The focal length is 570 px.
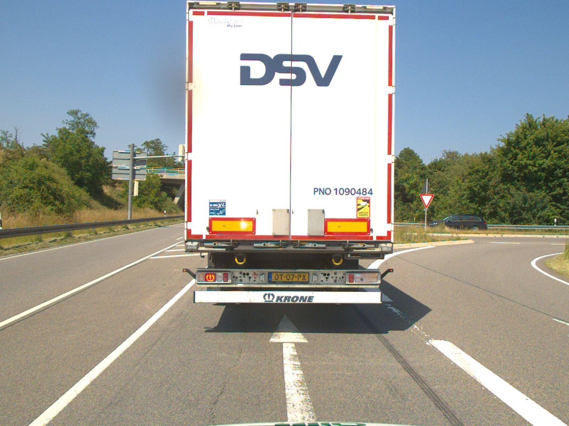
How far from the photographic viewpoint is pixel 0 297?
9999 millimetres

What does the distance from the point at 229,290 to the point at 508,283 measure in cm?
723

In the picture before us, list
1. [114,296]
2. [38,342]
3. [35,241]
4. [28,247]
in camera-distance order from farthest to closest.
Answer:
[35,241] → [28,247] → [114,296] → [38,342]

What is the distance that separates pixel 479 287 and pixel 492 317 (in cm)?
350

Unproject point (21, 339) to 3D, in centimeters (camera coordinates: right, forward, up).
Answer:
(-312, 683, -143)

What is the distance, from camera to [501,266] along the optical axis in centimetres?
1764

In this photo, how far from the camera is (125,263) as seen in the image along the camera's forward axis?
16302 mm

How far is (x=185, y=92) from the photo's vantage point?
6.84 meters

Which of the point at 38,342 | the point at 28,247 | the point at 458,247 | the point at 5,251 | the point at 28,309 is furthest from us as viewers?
the point at 458,247

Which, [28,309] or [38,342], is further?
[28,309]

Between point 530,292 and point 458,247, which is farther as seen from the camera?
point 458,247

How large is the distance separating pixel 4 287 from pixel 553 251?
2300 centimetres

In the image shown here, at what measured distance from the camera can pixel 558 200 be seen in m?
52.2

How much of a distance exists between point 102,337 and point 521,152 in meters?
51.6

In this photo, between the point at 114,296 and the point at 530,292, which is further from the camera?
the point at 530,292

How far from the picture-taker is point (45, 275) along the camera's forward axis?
13274 mm

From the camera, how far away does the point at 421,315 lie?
8.68 m

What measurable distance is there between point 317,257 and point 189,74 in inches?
139

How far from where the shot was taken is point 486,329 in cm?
766

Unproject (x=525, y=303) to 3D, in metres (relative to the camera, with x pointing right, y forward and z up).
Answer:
(4.18, 9.92, -1.50)

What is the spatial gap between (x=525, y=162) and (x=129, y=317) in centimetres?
4900

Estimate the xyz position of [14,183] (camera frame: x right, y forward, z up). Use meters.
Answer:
(-16.43, 35.12, 1.75)

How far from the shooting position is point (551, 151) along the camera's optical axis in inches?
1995
